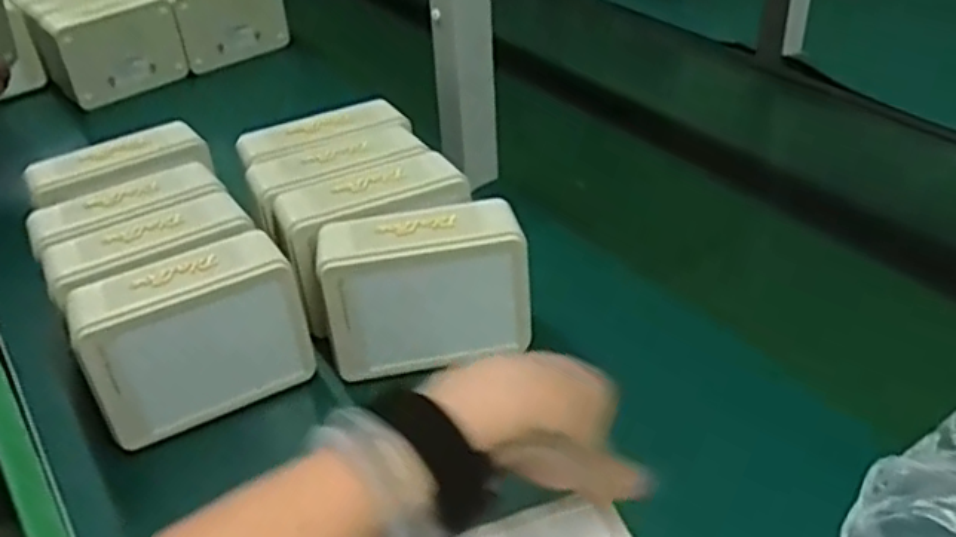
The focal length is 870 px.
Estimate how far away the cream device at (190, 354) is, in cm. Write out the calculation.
Opposite edges: (83, 375), (302, 302)
Physical span ≈ 15.4 cm
Span in pixels = sqrt((302 - 83)^2 + (375 - 302)^2) = 231 px
Distance from the camera = focal length * physical span / span in pixels = 870 * 15.4 / 231 = 58.0 cm
